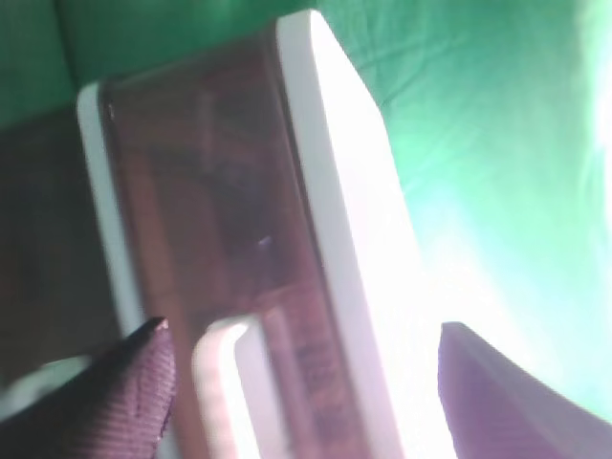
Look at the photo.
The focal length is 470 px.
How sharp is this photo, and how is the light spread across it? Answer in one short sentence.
The photo is blurry, with a bright glare on the right side and darker areas on the left.

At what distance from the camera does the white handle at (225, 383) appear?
Approximately 14.8 cm

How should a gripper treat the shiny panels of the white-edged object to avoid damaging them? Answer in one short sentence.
Use a gentle touch and avoid pressing or scraping the hard fingers against the panels.

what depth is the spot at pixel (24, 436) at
Approximately 6.7 cm

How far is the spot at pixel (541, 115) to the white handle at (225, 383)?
Approximately 30.9 cm

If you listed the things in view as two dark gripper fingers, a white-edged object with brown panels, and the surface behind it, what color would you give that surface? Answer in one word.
Green

